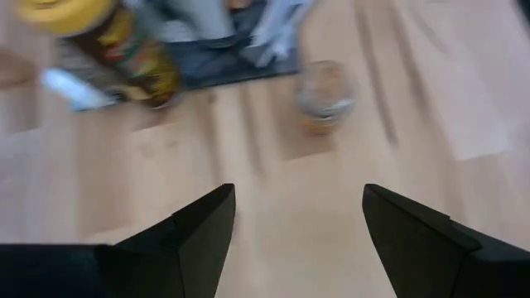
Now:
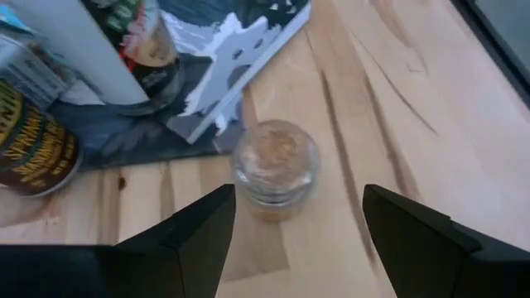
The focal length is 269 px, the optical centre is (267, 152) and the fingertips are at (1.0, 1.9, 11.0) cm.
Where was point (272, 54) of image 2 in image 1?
out of view
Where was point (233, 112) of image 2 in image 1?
[291, 43]
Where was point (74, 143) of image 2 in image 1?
[177, 71]
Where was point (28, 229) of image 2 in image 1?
[156, 131]
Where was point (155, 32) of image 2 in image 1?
out of view
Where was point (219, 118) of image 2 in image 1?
[279, 48]
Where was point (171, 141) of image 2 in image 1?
[245, 67]
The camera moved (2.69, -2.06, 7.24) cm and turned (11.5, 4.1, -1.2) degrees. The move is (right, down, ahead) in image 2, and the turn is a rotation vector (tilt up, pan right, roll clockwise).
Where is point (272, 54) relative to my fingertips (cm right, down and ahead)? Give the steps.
In image 1: out of view, so can't triangulate
Estimated depth ≈ 19.9 cm
Right of the camera = (x − centre x) × depth / focal length = (272 − 267) × 19.9 / 269 = 0.4 cm
Down from the camera = (y − centre y) × depth / focal length = (54 − 152) × 19.9 / 269 = -7.2 cm
Offset = (right, down, depth) − fingertips = (0.4, -7.2, 19.9) − (1.0, 1.9, 11.0) = (-0.6, -9.1, 8.9) cm
Would the fingertips close on that exact spot? no
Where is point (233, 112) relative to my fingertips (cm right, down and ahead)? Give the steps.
In image 1: (291, 43)
Lens distortion: small
With the camera's turn undone = (291, 43) rotated by (-11.5, -4.1, 1.2) degrees = (272, 102)
Parallax in x = 272 − 233 = 39 px
Pixels from centre = 272 − 267 = 5 px
Depth = (focal length × move right − pixels from centre × move ahead) / parallax = (269 × 2.69 − 5 × 7.24) / 39 = (723.61 − 36.2) / 39 = 687.41 / 39 = 17.6 cm
Right of the camera = (x − centre x) × depth / focal length = (233 − 267) × 17.6 / 269 = -2.2 cm
Down from the camera = (y − centre y) × depth / focal length = (112 − 152) × 17.6 / 269 = -2.6 cm
Offset = (right, down, depth) − fingertips = (-2.2, -2.6, 17.6) − (1.0, 1.9, 11.0) = (-3.2, -4.5, 6.6) cm
Would the fingertips close on that exact spot? no
